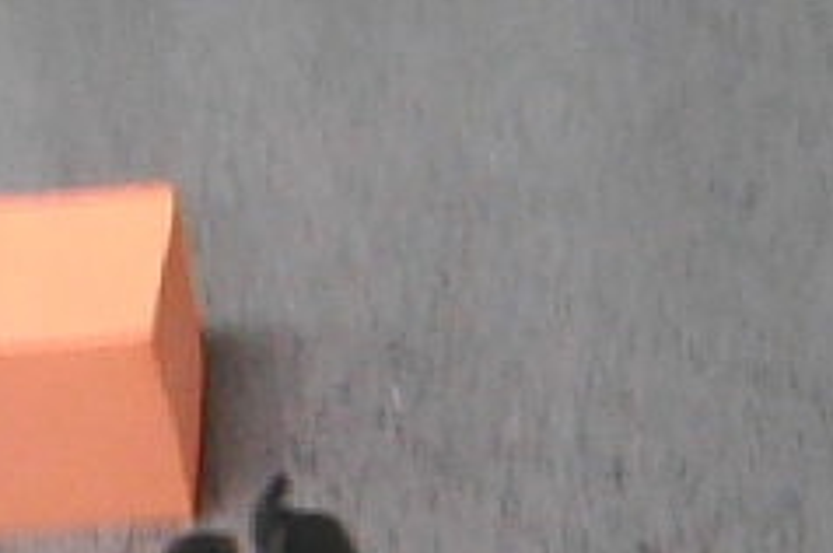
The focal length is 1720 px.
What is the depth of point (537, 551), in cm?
40.3
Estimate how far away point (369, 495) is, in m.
0.425
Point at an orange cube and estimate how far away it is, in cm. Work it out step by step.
Pixel: (54, 351)
Endpoints: (45, 194), (65, 526)
Size in the image = √((65 - 45)² + (526 - 194)²) = 333 px
Real size ≈ 8.3 cm
Distance = focal length · real size / size in the image = 1720 · 8.3 / 333 = 42.9 cm
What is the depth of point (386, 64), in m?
0.595
